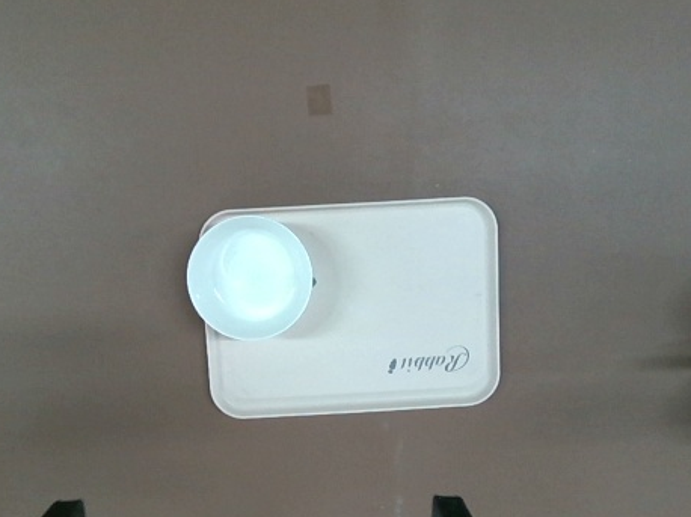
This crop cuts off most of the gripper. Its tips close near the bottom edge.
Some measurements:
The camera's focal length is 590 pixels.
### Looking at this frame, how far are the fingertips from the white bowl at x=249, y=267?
My estimate: 17.2 in.

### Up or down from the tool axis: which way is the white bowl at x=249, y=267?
Go up.

